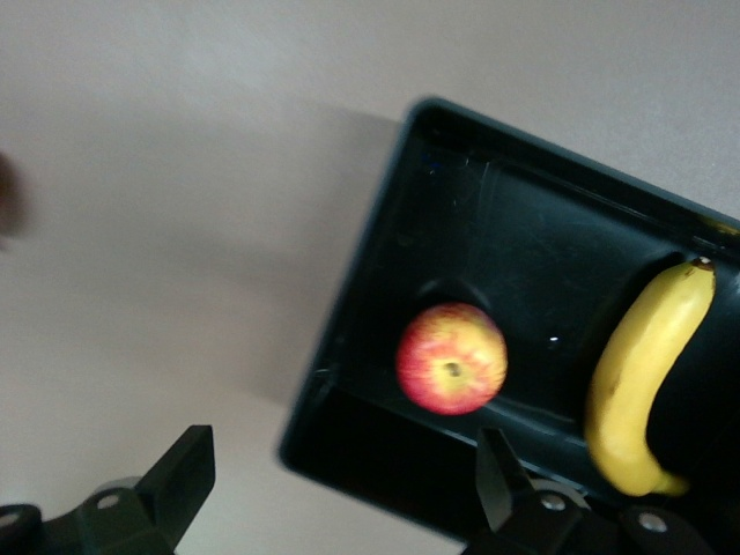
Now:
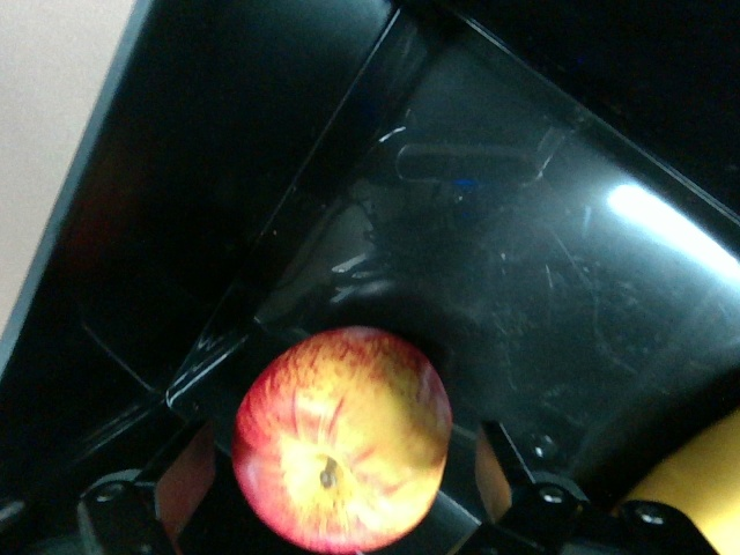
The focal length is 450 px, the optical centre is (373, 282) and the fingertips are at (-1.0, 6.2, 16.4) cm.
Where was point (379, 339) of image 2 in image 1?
[455, 305]
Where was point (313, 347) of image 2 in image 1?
[426, 316]
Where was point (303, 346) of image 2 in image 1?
[419, 318]
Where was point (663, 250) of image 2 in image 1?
[583, 226]
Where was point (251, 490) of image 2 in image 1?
[416, 392]
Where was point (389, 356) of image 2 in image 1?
[465, 311]
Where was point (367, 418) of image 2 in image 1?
[468, 337]
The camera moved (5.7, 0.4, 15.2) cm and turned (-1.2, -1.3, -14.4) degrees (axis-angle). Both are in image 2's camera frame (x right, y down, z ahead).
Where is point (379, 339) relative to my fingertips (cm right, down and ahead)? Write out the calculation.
In image 1: (455, 305)
Lens distortion: small
With the camera's turn undone = (455, 305) rotated by (1.2, 1.3, 14.4) degrees = (458, 317)
Parallax in x = 458 - 379 = 79 px
Pixels from centre = 458 - 373 = 85 px
Depth = (focal length * move right - pixels from centre * move ahead) / parallax = (450 * 5.7 - 85 * 15.2) / 79 = (2565 - 1292) / 79 = 1273 / 79 = 16.1 cm
Right of the camera = (x - centre x) * depth / focal length = (379 - 373) * 16.1 / 450 = 0.2 cm
Down from the camera = (y - centre y) * depth / focal length = (339 - 282) * 16.1 / 450 = 2.0 cm
From the fingertips = (right, down, depth) - fingertips = (0.2, 2.0, 16.1) - (-1.0, 6.2, 16.4) = (1.2, -4.2, -0.3) cm
Between the fingers? no
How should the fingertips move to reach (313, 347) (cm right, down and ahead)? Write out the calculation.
In image 1: (426, 316)
Lens distortion: small
With the camera's turn undone = (426, 316) rotated by (1.2, 1.3, 14.4) degrees = (427, 320)
Parallax in x = 427 - 313 = 114 px
Pixels from centre = 427 - 373 = 54 px
Depth = (focal length * move right - pixels from centre * move ahead) / parallax = (450 * 5.7 - 54 * 15.2) / 114 = (2565 - 820.8) / 114 = 1744.2 / 114 = 15.3 cm
Right of the camera = (x - centre x) * depth / focal length = (313 - 373) * 15.3 / 450 = -2.0 cm
Down from the camera = (y - centre y) * depth / focal length = (347 - 282) * 15.3 / 450 = 2.2 cm
From the fingertips = (right, down, depth) - fingertips = (-2.0, 2.2, 15.3) - (-1.0, 6.2, 16.4) = (-1.0, -4.0, -1.1) cm
Between the fingers? no
